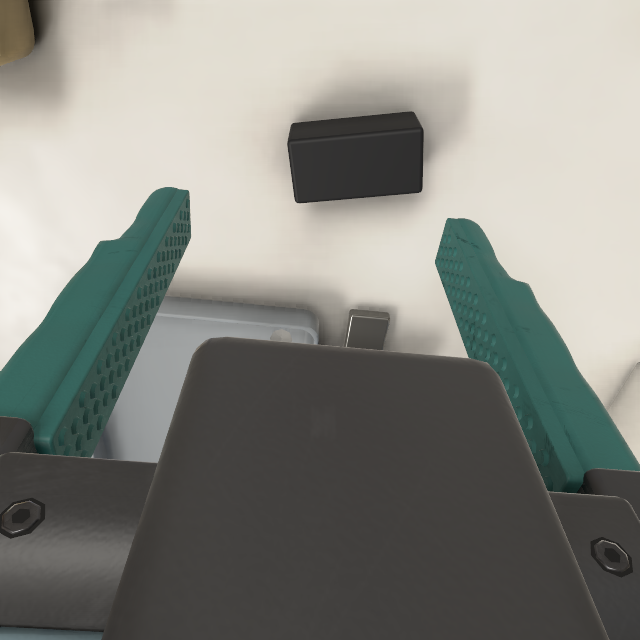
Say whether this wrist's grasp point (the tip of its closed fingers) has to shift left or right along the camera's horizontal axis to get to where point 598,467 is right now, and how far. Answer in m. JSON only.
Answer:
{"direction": "right", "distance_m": 0.047}

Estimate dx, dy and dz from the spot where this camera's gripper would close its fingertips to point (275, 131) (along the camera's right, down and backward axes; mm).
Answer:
(-21, -62, -85)

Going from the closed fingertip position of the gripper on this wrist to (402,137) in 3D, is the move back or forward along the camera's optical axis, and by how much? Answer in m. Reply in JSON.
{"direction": "forward", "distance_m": 0.056}

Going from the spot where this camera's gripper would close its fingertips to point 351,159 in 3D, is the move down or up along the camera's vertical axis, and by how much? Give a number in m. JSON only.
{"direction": "up", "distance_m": 0.042}

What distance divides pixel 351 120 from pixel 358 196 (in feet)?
0.12

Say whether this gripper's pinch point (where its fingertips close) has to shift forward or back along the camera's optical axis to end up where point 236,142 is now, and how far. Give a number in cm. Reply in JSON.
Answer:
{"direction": "forward", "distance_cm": 8.8}

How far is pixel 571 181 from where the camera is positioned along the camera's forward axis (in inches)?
10.40

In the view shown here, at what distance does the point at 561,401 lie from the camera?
0.10 meters

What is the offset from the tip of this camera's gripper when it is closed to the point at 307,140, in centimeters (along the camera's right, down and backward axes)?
(-0.5, -4.9, -5.8)

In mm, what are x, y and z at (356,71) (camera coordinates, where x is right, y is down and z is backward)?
(17, -114, -235)

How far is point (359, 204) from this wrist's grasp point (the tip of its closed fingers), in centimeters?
11.3

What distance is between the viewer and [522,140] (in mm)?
252

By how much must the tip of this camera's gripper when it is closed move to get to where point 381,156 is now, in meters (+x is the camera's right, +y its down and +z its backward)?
(0.028, -0.043, -0.061)

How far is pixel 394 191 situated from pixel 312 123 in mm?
51

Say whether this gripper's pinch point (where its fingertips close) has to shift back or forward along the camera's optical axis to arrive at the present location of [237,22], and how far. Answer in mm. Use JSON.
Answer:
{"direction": "forward", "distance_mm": 58}

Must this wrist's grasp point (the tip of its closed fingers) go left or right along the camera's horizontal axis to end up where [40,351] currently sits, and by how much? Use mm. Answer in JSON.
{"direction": "left", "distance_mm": 49}

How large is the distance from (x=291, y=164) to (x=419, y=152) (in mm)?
57

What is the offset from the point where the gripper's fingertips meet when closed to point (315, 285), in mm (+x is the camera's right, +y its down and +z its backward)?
(-2, 10, -137)

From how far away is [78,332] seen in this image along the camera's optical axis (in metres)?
0.10

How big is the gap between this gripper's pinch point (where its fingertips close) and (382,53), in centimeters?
11.4
